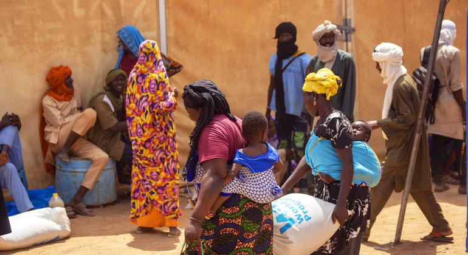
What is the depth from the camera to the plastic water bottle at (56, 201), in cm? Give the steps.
Edges: (48, 204), (64, 204)
Physical size across the line of sight ≈ 17.9 cm
Apparent size = 64 - 48 = 16 px
Focal length ≈ 640 px
Distance from the camera = focal length * physical size / apparent size = 640 * 17.9 / 16 = 716.0 cm
